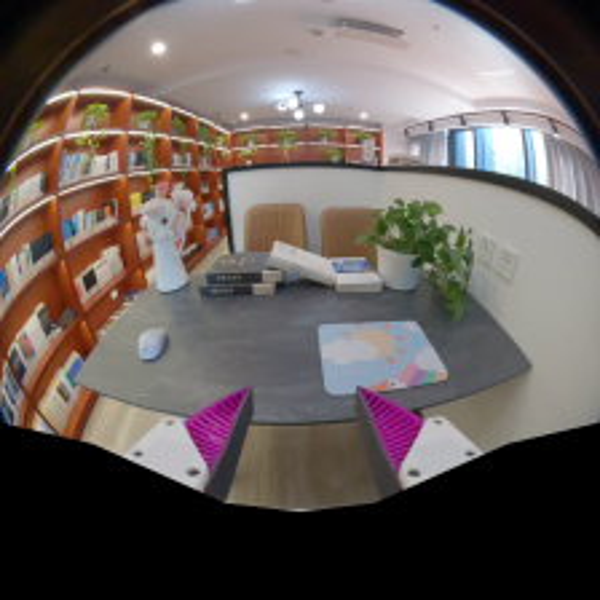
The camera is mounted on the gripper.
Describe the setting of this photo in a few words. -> A room lined with bookshelves
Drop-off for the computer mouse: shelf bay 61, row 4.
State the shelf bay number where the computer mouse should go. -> The computer mouse should go in shelf bay 61.
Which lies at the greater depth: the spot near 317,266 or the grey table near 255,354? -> the spot near 317,266
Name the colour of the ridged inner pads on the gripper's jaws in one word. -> Magenta
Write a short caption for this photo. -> Gripper facing a tidy desk
